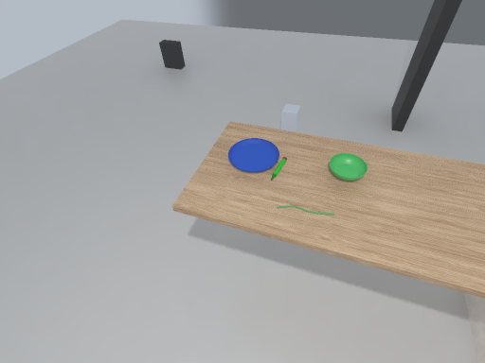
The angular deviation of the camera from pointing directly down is 44 deg.
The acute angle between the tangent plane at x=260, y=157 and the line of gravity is 90 deg.
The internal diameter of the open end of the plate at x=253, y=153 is 21.1 centimetres.
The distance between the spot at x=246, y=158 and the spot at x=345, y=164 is 39.7 centimetres.
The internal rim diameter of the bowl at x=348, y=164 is 13.5 centimetres.
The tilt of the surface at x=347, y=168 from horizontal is 1 deg.
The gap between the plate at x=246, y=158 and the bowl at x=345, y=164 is 19.7 centimetres.
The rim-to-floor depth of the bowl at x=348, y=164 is 3.4 centimetres.
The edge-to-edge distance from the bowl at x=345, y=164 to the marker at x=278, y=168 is 16.7 centimetres.
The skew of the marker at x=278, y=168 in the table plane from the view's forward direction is 31 deg.
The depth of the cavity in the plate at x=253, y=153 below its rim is 1.7 centimetres.
